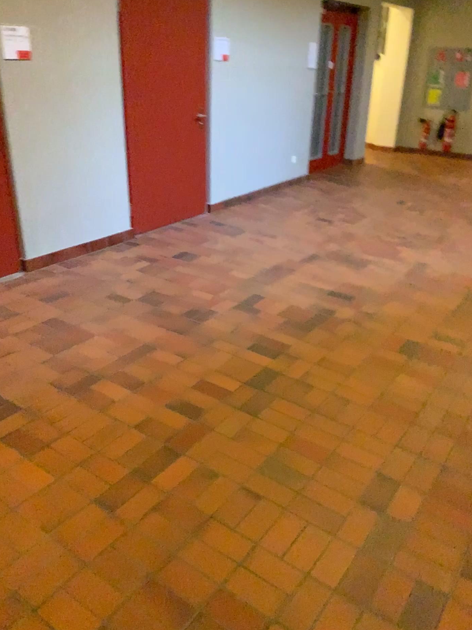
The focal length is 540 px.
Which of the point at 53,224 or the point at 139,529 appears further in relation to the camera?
the point at 53,224

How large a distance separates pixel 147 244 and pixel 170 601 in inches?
138

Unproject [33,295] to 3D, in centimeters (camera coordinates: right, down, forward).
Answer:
(-142, -14, 378)

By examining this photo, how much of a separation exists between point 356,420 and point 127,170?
10.9ft

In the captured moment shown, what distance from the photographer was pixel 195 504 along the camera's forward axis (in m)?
2.06

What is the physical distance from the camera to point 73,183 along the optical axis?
436 centimetres

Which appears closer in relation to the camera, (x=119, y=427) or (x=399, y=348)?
(x=119, y=427)

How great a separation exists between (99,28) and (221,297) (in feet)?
7.81

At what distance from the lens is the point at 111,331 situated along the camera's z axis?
331cm

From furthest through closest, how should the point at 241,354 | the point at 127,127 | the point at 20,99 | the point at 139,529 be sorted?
1. the point at 127,127
2. the point at 20,99
3. the point at 241,354
4. the point at 139,529

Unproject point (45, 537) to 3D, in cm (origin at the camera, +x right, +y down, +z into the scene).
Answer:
(-67, 78, 191)

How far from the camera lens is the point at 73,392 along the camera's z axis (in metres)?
2.71

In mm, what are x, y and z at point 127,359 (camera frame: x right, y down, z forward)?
(-604, 245, 3011)

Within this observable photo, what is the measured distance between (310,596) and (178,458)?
2.60 feet

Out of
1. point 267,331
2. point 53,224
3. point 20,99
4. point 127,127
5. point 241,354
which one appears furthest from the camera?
point 127,127

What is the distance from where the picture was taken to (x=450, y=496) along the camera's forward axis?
2106mm

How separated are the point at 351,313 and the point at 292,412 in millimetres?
1201

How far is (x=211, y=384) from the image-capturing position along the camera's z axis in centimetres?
280

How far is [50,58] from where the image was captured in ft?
12.8

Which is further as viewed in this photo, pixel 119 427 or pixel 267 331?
pixel 267 331

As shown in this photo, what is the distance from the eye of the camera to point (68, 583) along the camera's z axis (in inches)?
69.0

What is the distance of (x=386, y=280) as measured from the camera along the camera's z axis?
13.5 feet

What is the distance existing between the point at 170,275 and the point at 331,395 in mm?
1879
